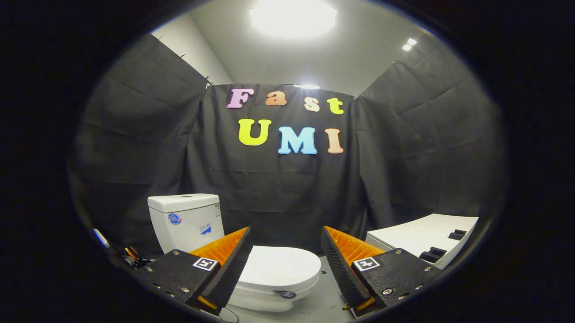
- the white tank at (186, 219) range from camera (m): 0.4
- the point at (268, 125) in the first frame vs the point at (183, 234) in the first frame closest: point at (183, 234) in the first frame
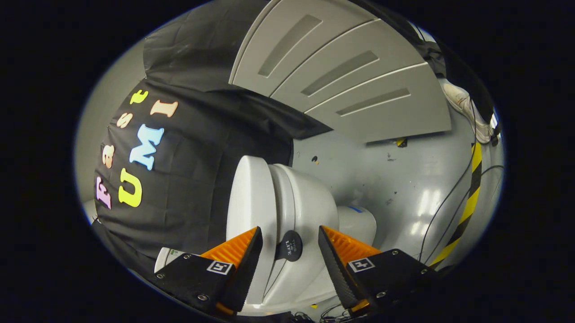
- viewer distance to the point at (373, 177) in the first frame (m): 1.1
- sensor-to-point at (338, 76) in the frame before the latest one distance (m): 2.2
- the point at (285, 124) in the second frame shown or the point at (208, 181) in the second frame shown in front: point at (208, 181) in the second frame shown
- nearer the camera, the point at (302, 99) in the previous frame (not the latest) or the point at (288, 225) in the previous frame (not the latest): point at (288, 225) in the previous frame (not the latest)
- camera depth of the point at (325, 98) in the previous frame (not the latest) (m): 1.6
